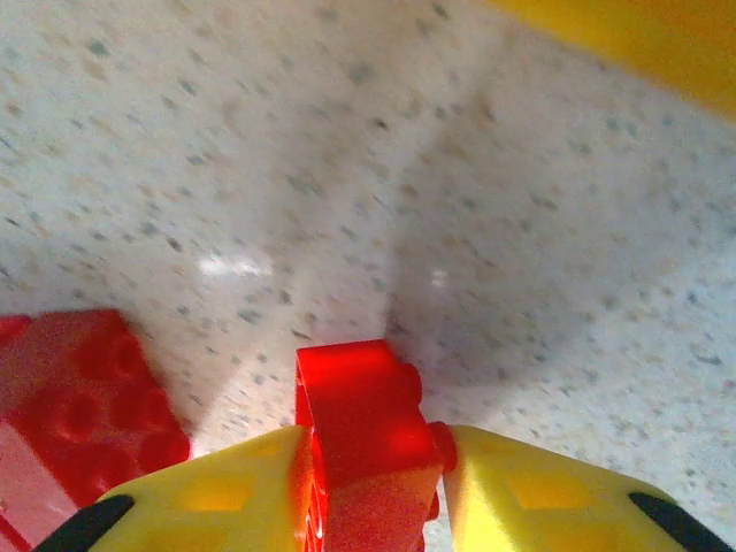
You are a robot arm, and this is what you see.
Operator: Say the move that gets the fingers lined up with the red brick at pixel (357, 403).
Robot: Left 0.004 m, up 0.013 m
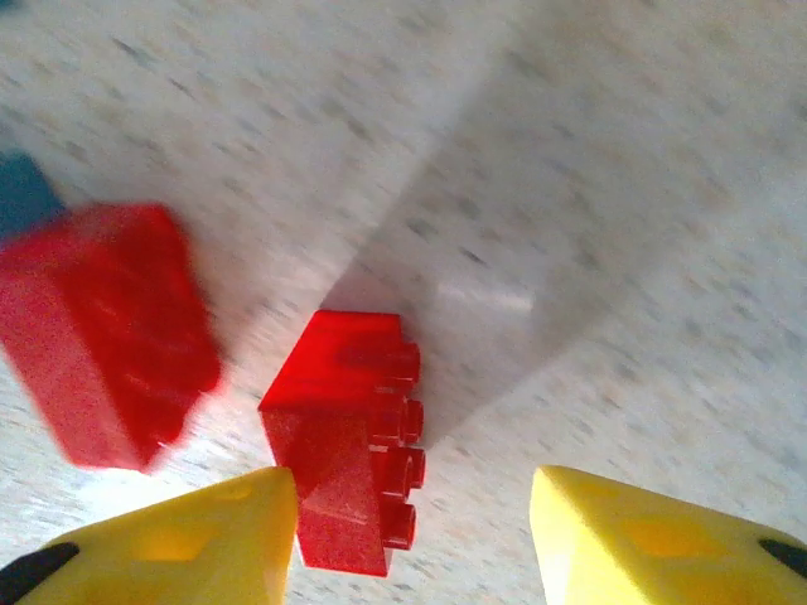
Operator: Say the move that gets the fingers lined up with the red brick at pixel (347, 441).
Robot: Left 0.012 m, up 0.013 m
